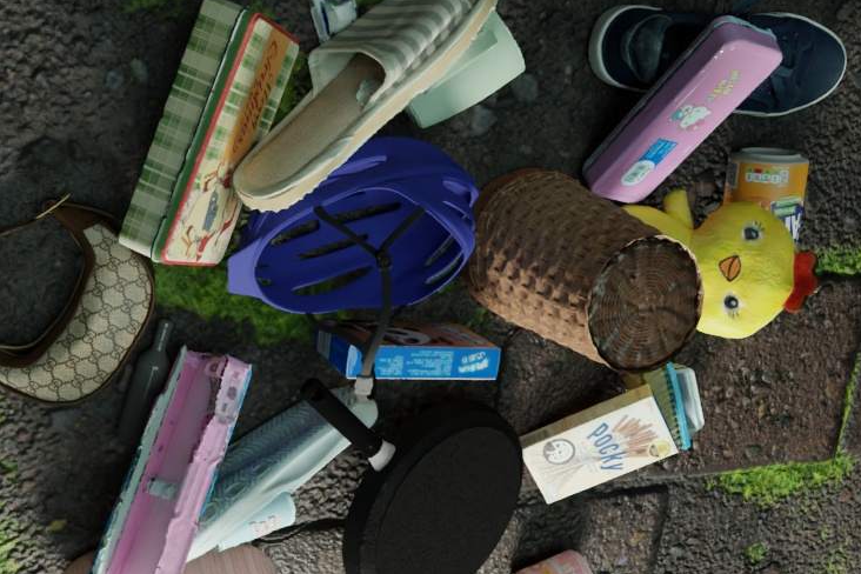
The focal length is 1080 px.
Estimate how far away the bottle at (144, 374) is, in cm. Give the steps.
Endpoints: (169, 317), (123, 444)
Real size ≈ 11.7 cm
Apparent size = √((169 - 123)² + (444 - 317)²) = 135 px
Distance from the camera = focal length · real size / apparent size = 1080 · 11.7 / 135 = 93.6 cm
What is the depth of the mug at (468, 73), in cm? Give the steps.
Endpoints: (509, 29), (420, 128)
Real size ≈ 11.3 cm
Apparent size = √((509 - 420)² + (128 - 29)²) = 133 px
Distance from the camera = focal length · real size / apparent size = 1080 · 11.3 / 133 = 91.8 cm
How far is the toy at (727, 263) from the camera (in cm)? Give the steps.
Endpoints: (672, 190), (758, 331)
Real size ≈ 16.3 cm
Apparent size = √((758 - 672)² + (331 - 190)²) = 165 px
Distance from the camera = focal length · real size / apparent size = 1080 · 16.3 / 165 = 106.7 cm
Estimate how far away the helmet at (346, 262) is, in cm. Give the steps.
Endpoints: (229, 258), (468, 258)
Real size ≈ 19.7 cm
Apparent size = 468 - 229 = 239 px
Distance from the camera = focal length · real size / apparent size = 1080 · 19.7 / 239 = 89.0 cm
